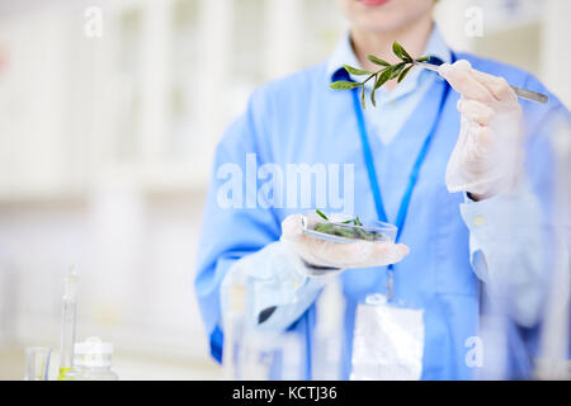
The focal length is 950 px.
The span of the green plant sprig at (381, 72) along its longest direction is 120 mm.
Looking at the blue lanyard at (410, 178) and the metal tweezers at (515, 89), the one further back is the blue lanyard.
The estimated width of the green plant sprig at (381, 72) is 61 mm.
